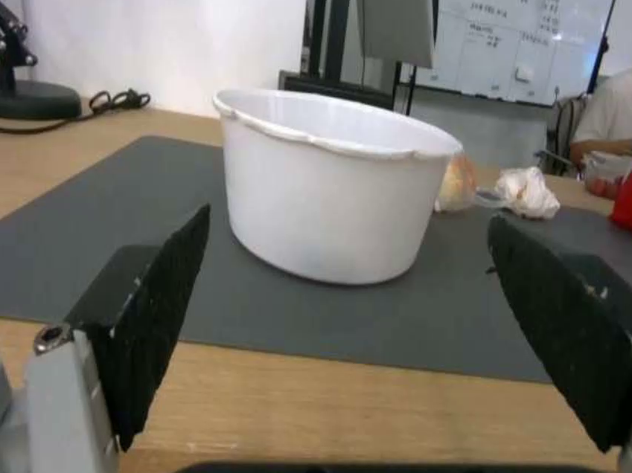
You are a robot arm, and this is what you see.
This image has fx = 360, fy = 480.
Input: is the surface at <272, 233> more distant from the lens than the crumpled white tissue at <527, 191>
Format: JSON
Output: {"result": false}
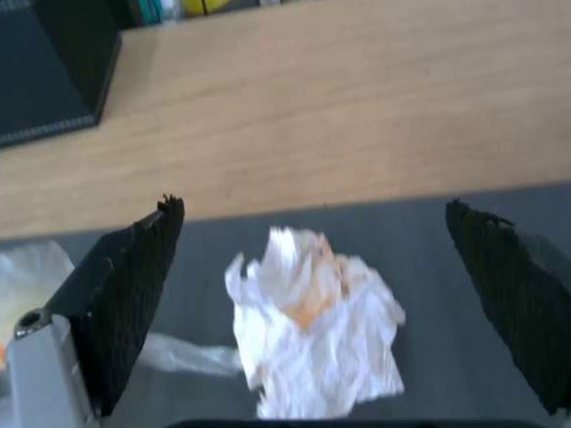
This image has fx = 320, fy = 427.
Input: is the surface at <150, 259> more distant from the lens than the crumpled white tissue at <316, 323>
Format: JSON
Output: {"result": false}
